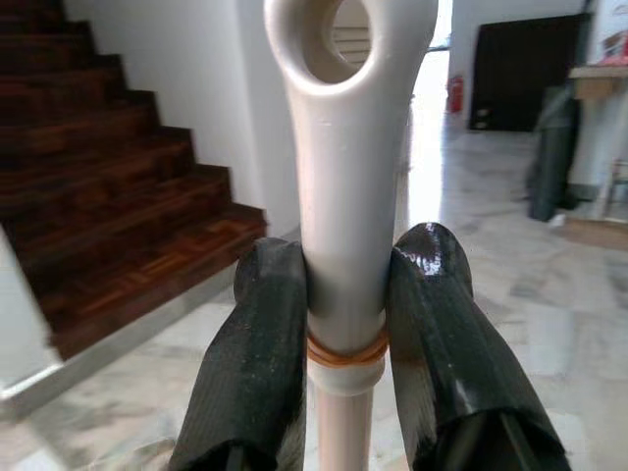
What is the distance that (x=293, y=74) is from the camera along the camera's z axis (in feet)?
0.228

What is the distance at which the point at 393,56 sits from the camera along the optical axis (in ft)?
0.207

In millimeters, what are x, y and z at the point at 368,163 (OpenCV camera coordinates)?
(9, -13, 73)

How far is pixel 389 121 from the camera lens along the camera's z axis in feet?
0.227

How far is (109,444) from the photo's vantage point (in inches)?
39.71

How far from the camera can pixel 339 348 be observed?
0.099m

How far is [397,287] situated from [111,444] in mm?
1183

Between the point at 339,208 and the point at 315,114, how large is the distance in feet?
0.060

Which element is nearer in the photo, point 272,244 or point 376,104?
point 376,104

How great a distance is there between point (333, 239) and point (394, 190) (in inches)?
0.63

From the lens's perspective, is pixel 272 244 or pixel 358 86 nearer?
pixel 358 86

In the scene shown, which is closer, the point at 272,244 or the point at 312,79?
the point at 312,79

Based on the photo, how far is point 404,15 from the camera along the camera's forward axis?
6.1 centimetres

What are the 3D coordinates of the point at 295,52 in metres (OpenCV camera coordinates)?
(-0.004, -0.031, 0.068)

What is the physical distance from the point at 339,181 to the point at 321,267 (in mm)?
21

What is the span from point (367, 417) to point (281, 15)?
0.110m

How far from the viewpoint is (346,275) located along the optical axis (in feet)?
0.281

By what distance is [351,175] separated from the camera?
0.074 metres

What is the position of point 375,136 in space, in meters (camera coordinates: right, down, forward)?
(0.010, -0.017, 0.070)

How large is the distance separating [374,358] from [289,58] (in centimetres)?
7.4

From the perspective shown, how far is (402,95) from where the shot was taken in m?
0.068
